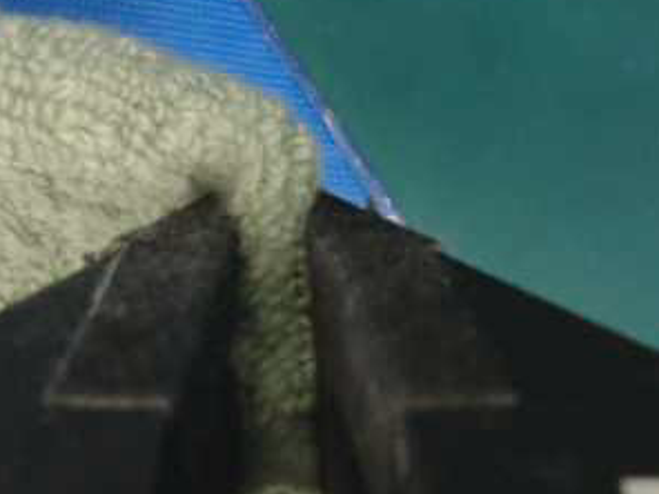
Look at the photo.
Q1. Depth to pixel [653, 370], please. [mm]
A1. 103 millimeters

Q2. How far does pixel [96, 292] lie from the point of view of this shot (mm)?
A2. 111 millimeters

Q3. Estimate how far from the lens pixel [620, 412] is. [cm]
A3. 10.2 centimeters

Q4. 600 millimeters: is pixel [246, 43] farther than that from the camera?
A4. no

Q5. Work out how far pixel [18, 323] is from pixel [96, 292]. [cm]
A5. 0.8 centimeters

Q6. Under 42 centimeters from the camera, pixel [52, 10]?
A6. yes

